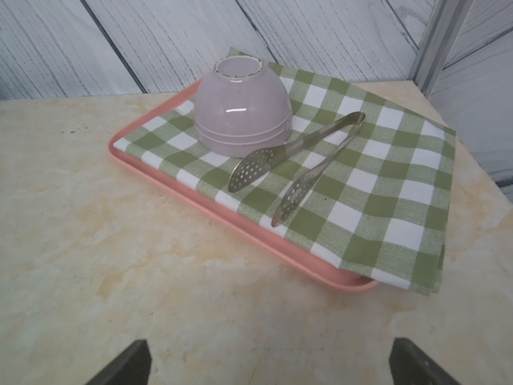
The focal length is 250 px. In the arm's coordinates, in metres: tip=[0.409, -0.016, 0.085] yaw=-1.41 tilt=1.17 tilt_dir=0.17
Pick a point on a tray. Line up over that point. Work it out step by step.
Tray: at (191, 197)
Where the gripper would land: (276, 372)
Gap right in the picture ~ -0.078 m
Gap up in the picture ~ 0.125 m
Picture right, in the arm's axes = (cos(yaw), sin(yaw)) = (cos(-1.41), sin(-1.41)) = (0.160, -0.987)
Picture up, in the arm's axes = (-sin(yaw), cos(yaw)) = (0.987, 0.160)
Move = gap right * picture right + gap up * picture up = -0.078 * (0.160, -0.987) + 0.125 * (0.987, 0.160) = (0.111, 0.097) m
Target = tip + move = (0.409, -0.016) + (0.111, 0.097) = (0.520, 0.081) m
Length of the move = sqrt(0.111**2 + 0.097**2) = 0.147 m
Lined up to begin with (within 0.02 m)? 0.147 >= 0.02, so no
